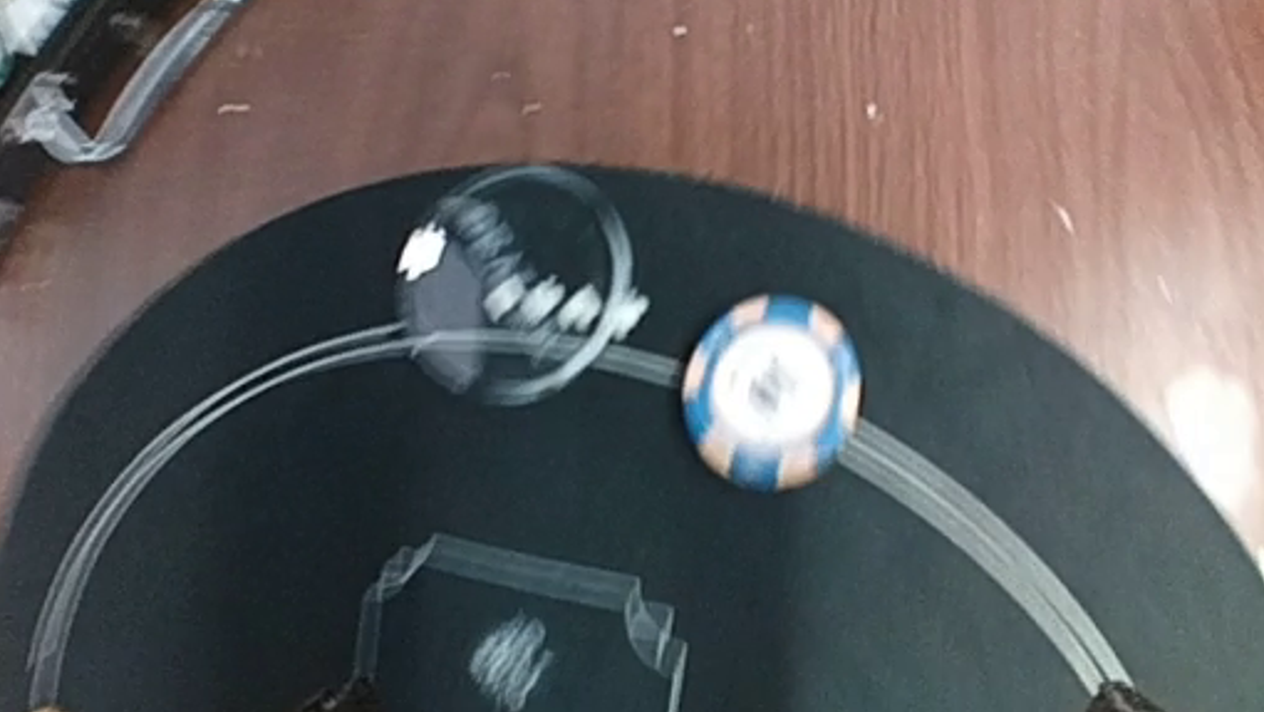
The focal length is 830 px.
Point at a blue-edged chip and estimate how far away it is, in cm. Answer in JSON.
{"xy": [774, 383], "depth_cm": 19.5}
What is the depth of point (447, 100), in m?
0.240
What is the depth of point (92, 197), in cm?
26.2
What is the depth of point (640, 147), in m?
0.225
